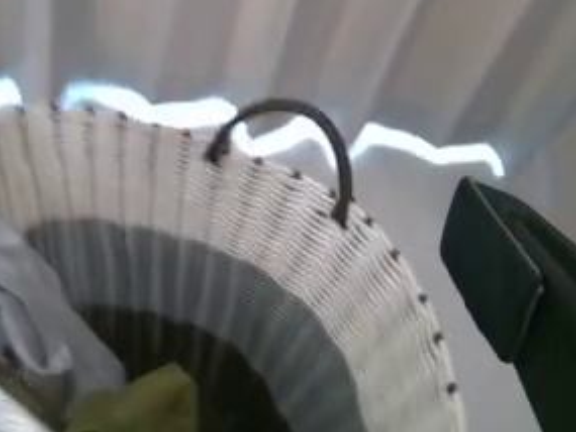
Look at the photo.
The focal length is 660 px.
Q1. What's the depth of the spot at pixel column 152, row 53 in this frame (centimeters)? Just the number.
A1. 124

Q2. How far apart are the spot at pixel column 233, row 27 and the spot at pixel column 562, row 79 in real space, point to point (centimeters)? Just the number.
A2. 65

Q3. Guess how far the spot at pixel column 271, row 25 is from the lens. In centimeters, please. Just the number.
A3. 121

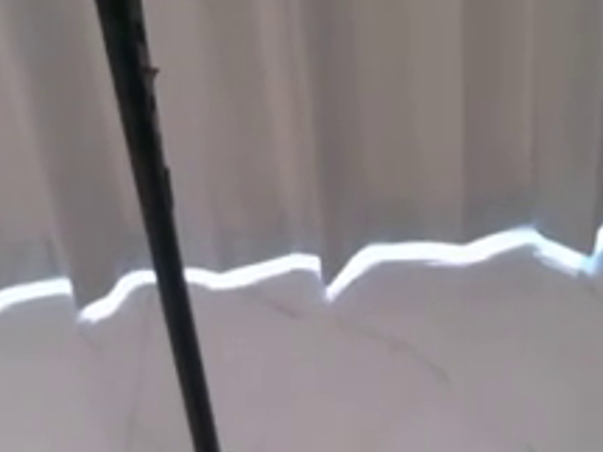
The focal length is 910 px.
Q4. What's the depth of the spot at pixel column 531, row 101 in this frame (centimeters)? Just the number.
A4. 148

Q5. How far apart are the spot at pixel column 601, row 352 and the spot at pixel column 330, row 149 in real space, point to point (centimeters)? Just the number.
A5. 51

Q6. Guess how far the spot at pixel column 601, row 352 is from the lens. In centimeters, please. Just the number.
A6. 131

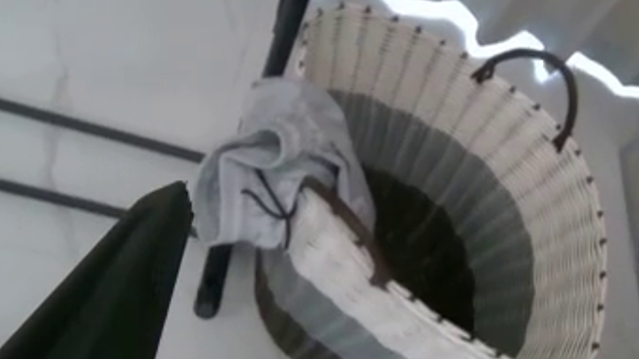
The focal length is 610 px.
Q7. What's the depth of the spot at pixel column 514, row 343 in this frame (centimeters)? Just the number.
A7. 79

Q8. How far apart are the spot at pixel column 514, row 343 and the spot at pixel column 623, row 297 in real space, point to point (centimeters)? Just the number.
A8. 59

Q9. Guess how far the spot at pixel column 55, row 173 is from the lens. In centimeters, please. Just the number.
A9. 105

